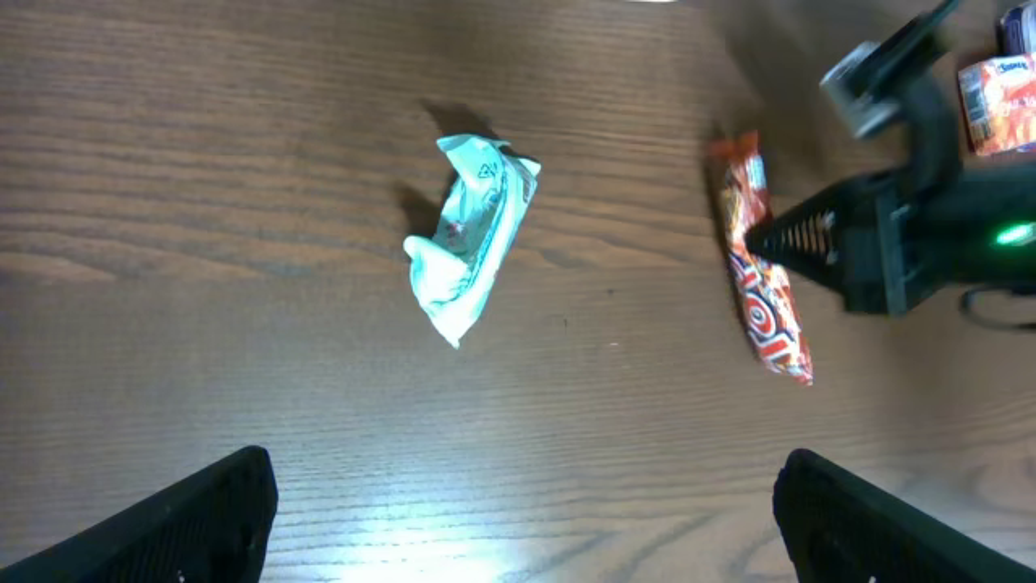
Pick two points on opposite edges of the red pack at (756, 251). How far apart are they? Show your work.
Physical size ~ 17.1 cm
Endpoints: (730, 141), (785, 373)
Apparent size = sqrt((785 - 730)**2 + (373 - 141)**2) = 238 px
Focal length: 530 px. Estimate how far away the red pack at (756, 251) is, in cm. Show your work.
Distance from the camera = focal length * physical size / apparent size = 530 * 17.1 / 238 = 38.1 cm
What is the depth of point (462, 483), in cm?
33.0
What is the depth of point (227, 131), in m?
0.297
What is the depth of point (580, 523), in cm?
35.1
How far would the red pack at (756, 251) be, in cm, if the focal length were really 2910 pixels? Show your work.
Distance from the camera = focal length * physical size / apparent size = 2910 * 17.1 / 238 = 209.1 cm
